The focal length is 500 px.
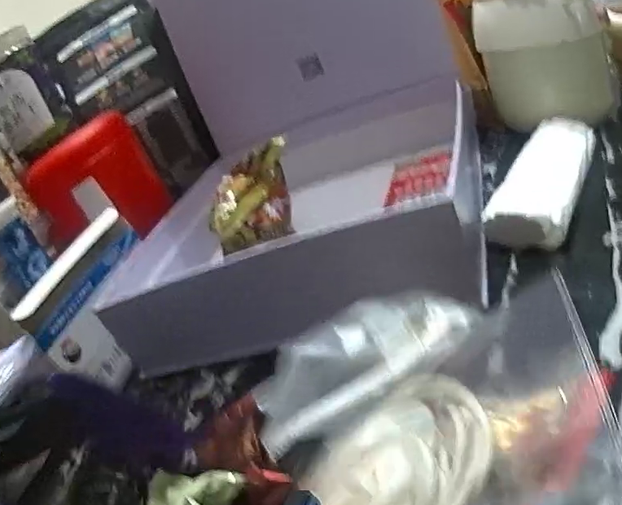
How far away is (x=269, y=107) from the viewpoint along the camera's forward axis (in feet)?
1.397

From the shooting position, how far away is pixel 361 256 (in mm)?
222

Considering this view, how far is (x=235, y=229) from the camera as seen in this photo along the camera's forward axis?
30.2 cm

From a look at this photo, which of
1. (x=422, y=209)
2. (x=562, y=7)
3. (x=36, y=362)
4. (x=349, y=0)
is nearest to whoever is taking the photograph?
(x=36, y=362)

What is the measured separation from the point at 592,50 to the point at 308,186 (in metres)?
0.258

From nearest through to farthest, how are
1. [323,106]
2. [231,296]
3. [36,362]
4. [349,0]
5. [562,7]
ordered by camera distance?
[36,362] → [231,296] → [562,7] → [349,0] → [323,106]

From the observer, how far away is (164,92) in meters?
0.452

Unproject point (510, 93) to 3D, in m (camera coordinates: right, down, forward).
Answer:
(0.139, -0.124, 0.341)

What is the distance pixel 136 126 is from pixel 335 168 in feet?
0.635

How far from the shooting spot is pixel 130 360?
324mm

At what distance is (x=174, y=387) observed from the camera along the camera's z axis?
284mm

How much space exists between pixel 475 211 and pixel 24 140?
0.349 meters

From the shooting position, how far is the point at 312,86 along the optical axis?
40.8cm

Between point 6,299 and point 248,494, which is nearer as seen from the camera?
point 248,494

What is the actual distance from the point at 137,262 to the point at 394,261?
7.64 inches

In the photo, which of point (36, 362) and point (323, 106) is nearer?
point (36, 362)

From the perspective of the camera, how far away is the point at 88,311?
30.5 centimetres

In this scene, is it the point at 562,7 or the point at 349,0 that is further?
the point at 349,0

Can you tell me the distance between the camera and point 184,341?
11.05 inches

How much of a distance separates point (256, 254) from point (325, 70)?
224mm

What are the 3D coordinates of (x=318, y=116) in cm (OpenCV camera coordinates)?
(0.3, -11.6, 41.9)

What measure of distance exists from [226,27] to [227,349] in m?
0.279

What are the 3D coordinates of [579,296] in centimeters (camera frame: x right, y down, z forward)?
(11.7, 1.6, 19.8)
